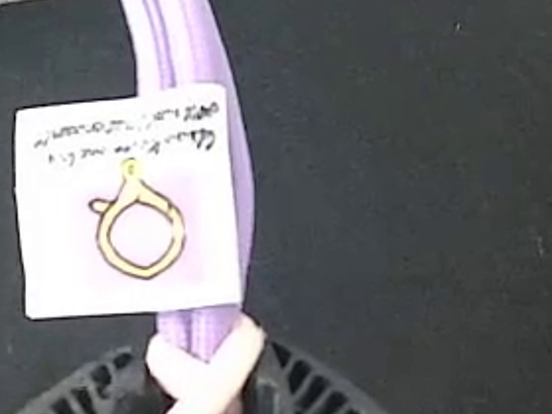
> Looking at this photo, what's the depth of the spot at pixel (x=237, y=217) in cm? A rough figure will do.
Roughly 13 cm.
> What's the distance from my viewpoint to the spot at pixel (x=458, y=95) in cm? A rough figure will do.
Roughly 38 cm.
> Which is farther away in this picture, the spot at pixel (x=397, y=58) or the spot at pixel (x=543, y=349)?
The spot at pixel (x=397, y=58).
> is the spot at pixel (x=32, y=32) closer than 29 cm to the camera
No.
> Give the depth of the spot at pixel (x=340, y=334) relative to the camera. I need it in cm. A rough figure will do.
Roughly 34 cm.
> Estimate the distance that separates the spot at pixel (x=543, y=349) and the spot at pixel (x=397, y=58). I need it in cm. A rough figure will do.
Roughly 14 cm.
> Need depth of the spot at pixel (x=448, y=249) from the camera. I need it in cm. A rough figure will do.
Roughly 35 cm.
